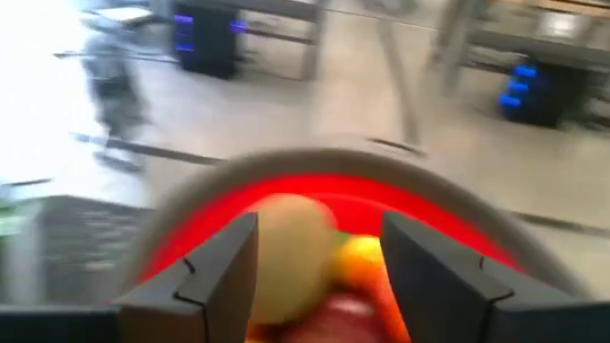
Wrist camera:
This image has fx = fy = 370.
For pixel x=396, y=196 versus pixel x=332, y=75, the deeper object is pixel x=332, y=75.
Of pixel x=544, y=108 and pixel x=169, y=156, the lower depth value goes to pixel x=169, y=156.
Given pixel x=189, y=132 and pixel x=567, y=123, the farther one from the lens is pixel x=567, y=123.
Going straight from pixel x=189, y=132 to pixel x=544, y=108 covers 2.93 m.
